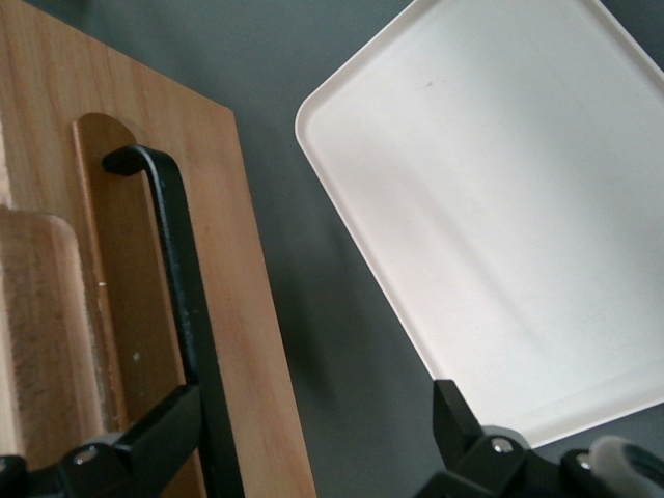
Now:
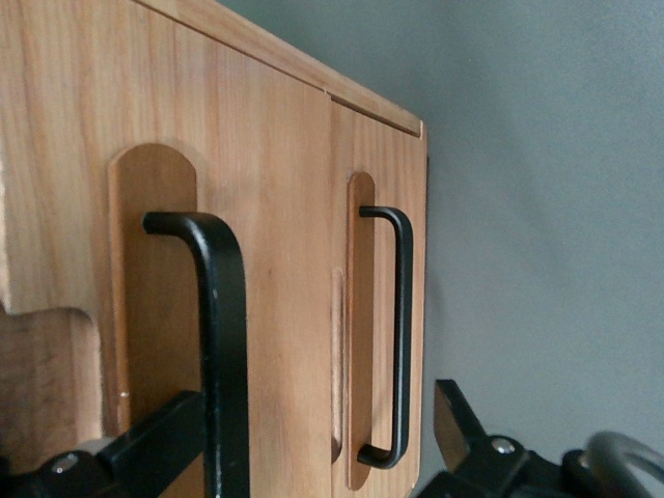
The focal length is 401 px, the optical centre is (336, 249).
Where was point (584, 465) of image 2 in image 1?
on the gripper
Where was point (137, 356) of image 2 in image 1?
moved
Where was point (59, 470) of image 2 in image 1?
on the gripper
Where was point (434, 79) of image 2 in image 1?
hidden
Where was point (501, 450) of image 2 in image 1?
on the gripper
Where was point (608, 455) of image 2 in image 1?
on the gripper
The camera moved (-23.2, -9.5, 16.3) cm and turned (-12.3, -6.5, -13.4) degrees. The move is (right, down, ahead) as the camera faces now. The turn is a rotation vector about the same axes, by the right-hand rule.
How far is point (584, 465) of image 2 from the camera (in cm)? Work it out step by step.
Same point in image 1: it moves with the camera, so can't triangulate
Depth ≈ 8.7 cm
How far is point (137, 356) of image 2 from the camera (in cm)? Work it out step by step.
Same point in image 1: it moved, so can't triangulate
Depth ≈ 12.3 cm
